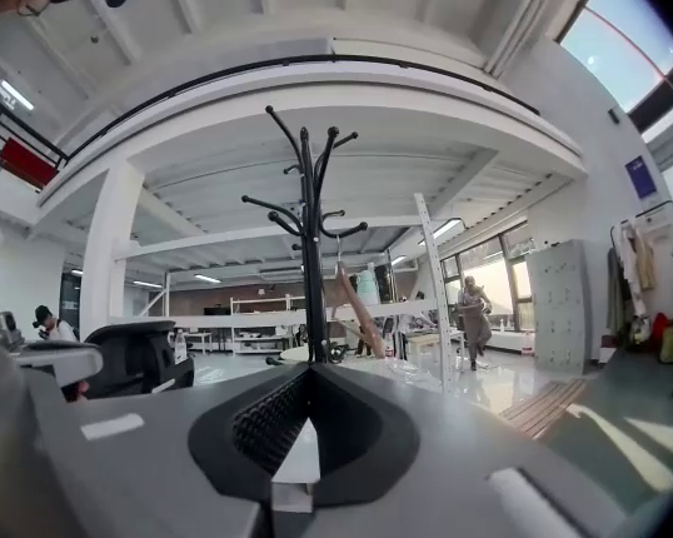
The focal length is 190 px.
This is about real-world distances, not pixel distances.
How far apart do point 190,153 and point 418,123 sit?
1662 millimetres

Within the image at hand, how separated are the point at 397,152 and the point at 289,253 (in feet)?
4.955

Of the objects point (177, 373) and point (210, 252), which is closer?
point (177, 373)

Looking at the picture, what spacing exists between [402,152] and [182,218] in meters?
2.955

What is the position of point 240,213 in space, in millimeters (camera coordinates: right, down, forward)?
(-1359, -810, 2447)

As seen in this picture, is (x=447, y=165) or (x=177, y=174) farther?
(x=447, y=165)

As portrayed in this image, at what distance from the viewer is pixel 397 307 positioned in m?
0.808

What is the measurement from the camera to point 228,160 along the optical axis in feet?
4.928

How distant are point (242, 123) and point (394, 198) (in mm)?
2200

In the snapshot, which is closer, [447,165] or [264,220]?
[447,165]

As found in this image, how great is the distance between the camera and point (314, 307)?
42.3cm

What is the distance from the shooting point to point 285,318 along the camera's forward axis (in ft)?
2.545

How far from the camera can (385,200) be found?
2.670 metres

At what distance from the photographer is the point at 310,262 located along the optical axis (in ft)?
1.454

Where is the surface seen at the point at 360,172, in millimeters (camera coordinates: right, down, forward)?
(287, -1086, 1999)

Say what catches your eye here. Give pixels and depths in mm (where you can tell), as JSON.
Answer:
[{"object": "hanger", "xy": [353, 309]}, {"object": "rack", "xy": [313, 259], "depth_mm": 443}]

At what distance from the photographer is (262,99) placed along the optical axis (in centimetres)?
94.1

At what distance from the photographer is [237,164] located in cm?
157.7
